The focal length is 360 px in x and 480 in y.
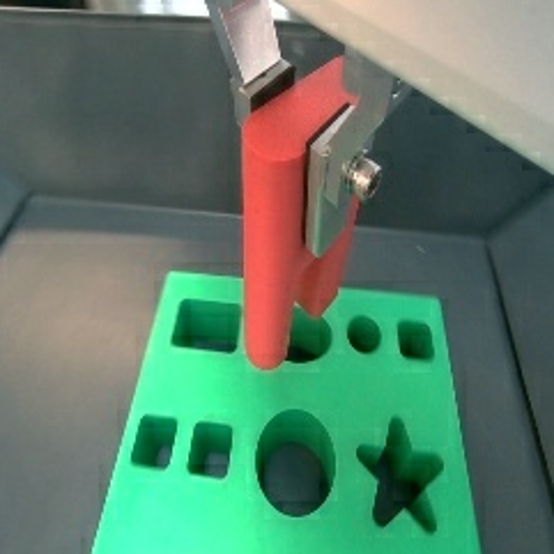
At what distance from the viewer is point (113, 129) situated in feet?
1.24

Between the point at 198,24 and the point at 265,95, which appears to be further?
the point at 198,24

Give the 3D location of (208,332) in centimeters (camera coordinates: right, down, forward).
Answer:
(-6.2, 3.7, 32.3)

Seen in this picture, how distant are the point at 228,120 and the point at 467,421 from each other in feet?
0.99

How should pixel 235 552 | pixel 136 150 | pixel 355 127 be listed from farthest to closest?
1. pixel 136 150
2. pixel 235 552
3. pixel 355 127

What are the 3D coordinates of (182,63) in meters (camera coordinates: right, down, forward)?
(-0.089, -0.151, 0.336)

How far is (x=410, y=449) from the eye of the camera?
242 mm

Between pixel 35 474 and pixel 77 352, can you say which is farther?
pixel 77 352

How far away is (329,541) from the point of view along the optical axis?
213 mm

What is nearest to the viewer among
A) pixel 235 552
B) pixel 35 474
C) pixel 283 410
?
pixel 235 552

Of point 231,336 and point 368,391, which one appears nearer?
point 368,391

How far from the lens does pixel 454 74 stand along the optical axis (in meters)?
0.07

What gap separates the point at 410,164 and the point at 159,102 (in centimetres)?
25.7

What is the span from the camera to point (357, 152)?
0.11 metres

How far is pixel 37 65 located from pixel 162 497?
0.33 metres

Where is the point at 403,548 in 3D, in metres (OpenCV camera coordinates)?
(0.075, 0.121, 0.211)

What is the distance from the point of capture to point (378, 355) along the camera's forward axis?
27.2 centimetres

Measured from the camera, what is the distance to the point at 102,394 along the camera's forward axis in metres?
0.31

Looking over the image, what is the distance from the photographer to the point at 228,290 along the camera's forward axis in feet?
0.99

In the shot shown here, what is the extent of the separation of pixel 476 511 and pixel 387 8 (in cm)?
28.8

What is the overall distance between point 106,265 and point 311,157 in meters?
0.33

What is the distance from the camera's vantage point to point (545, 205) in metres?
0.34

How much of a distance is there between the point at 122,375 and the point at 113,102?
20.6 cm
